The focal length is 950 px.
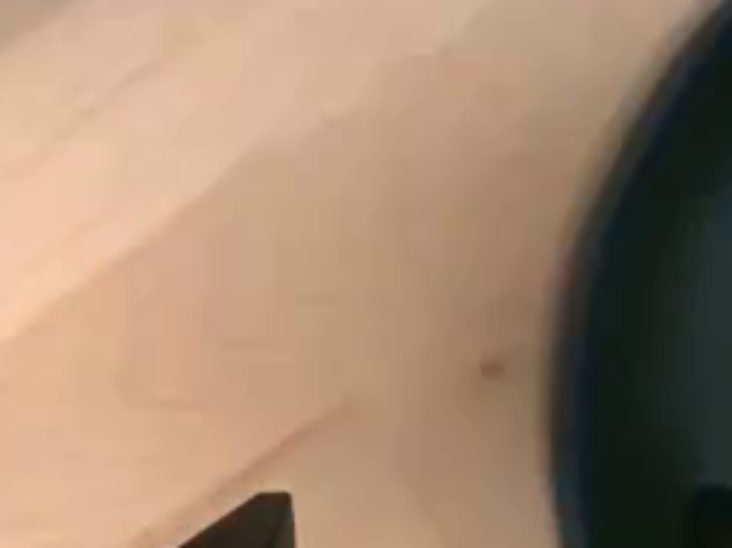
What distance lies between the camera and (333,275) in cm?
18.5

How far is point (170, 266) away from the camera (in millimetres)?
184

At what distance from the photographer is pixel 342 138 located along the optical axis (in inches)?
7.26

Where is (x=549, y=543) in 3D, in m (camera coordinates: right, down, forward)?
(0.037, 0.055, 0.186)

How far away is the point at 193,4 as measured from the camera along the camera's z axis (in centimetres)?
18.4

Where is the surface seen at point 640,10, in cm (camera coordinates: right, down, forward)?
(5.3, -5.1, 18.5)

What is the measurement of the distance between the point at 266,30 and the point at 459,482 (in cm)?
9.5

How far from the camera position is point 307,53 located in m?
0.18

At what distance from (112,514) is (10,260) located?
53mm

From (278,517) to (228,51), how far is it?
0.365 ft

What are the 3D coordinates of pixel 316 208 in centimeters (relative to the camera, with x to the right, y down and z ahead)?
(-0.9, -1.2, 18.5)

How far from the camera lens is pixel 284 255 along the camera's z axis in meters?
0.18

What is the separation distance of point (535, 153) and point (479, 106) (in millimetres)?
14

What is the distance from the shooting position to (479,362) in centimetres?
18.5

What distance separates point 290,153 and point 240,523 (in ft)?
0.34

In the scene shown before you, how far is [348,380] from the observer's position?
0.18 m

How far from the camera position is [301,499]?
7.28 inches
